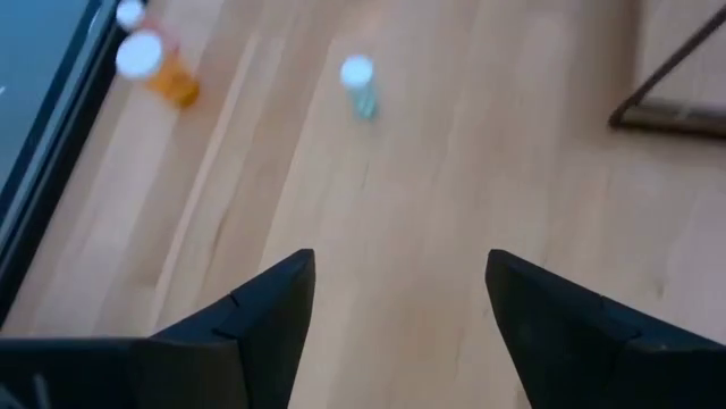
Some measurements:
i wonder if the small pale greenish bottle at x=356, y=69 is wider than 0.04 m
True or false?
False
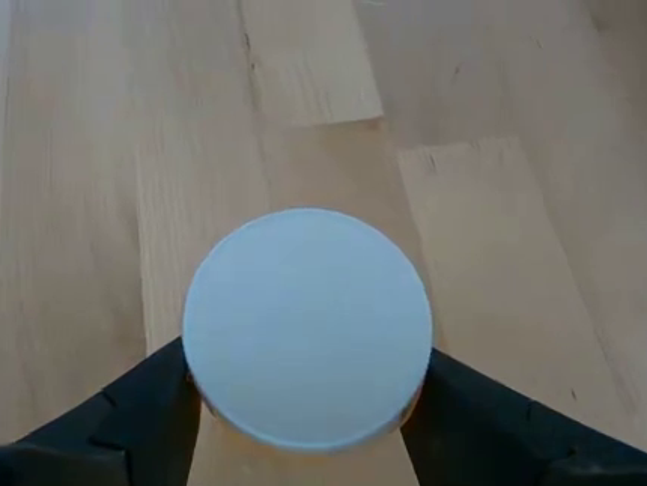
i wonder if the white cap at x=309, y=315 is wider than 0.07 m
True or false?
False
